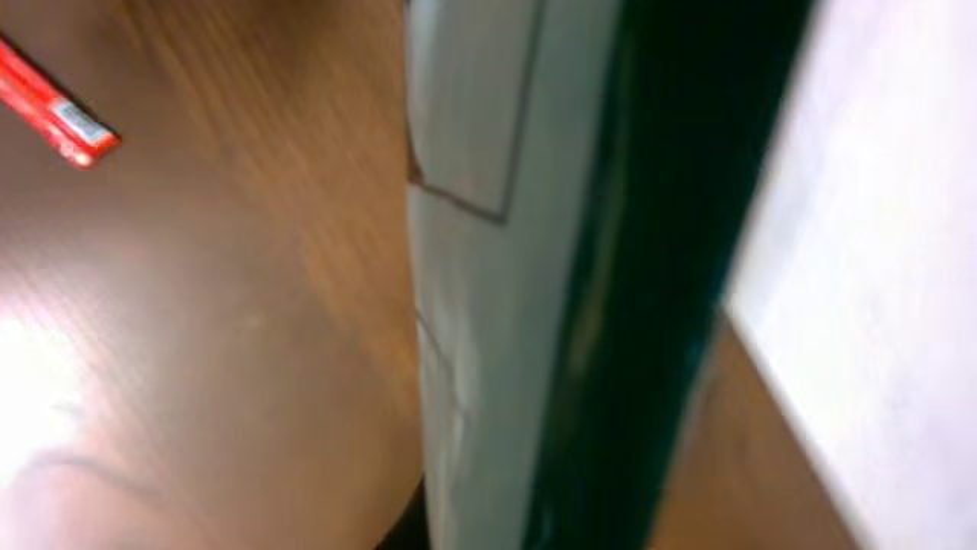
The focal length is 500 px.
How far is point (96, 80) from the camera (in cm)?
37.3
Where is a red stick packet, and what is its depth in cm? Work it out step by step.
Location: (83, 139)
Opposite edges: (30, 124), (59, 91)
Size in the image = sqrt((59 - 30)^2 + (124 - 91)^2) = 44 px
Physical size: about 3.2 cm
Distance from the camera = focal length * physical size / size in the image = 500 * 3.2 / 44 = 36.4 cm
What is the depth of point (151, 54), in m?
0.387
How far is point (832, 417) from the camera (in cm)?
55.0
